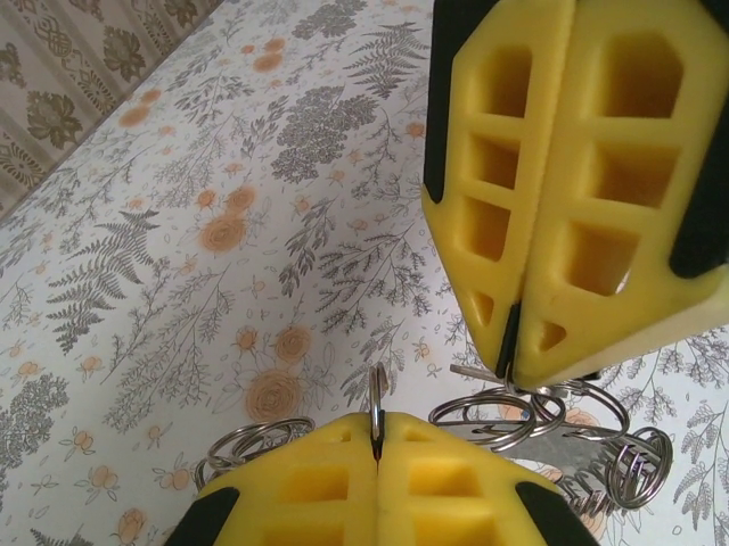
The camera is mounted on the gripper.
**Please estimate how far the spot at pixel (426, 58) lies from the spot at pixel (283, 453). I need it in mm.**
527 mm

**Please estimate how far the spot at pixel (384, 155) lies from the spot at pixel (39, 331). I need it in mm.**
350 mm

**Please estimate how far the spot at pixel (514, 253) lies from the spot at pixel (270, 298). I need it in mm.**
306 mm

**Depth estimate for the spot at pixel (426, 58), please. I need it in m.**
0.512 m

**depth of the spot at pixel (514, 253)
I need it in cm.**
7.4 cm

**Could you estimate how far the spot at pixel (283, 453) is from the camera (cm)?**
7.4 cm

